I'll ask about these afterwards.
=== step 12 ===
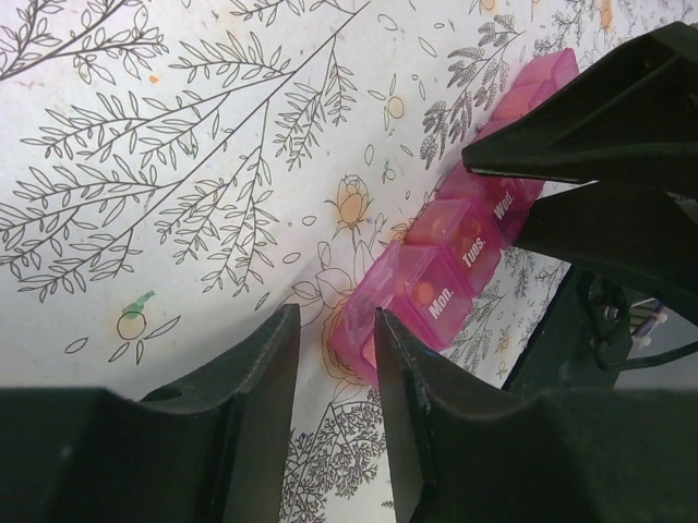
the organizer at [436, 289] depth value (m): 0.170
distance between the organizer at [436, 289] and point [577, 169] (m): 0.066
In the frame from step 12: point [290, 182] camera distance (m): 0.152
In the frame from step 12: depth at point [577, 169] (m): 0.151
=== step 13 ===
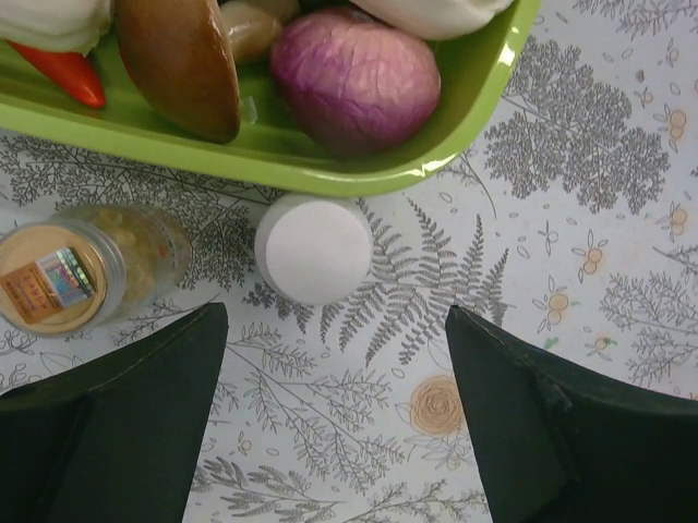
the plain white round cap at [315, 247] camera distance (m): 0.156
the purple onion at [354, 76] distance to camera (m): 0.159
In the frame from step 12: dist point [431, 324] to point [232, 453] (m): 0.123
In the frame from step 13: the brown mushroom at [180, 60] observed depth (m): 0.160
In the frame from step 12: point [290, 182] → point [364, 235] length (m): 0.040
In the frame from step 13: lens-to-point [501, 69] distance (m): 0.161
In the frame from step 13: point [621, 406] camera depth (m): 0.064
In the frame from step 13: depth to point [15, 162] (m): 0.218
